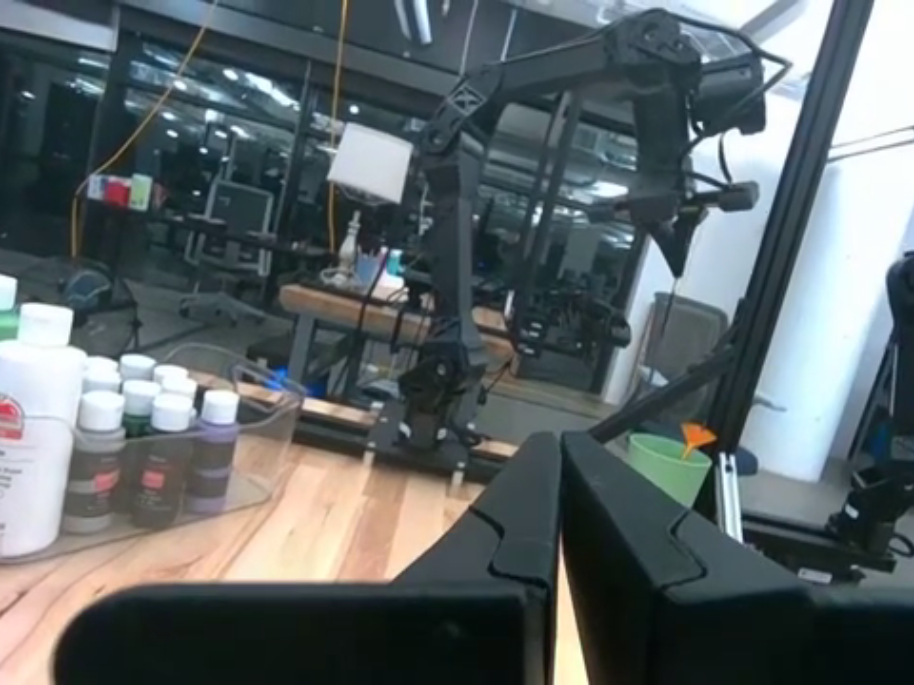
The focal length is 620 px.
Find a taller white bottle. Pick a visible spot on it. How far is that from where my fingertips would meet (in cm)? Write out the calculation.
Where the fingertips would meet: pixel (569, 455), depth: about 11.0 cm
Taller white bottle: pixel (37, 370), depth: about 37.5 cm
Forward = object depth - fingertip depth = 37.5 - 11.0 = 26.5 cm
Right of the fingertips: about -30.3 cm
Down from the fingertips: about -0.6 cm
Straight-line distance = sqrt(forward^2 + right^2 + down^2) = sqrt(26.5^2 + (-30.3)^2 + (-0.6)^2) = 40.3 cm
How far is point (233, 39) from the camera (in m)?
3.752
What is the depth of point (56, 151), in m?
3.741
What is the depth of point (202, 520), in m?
0.508
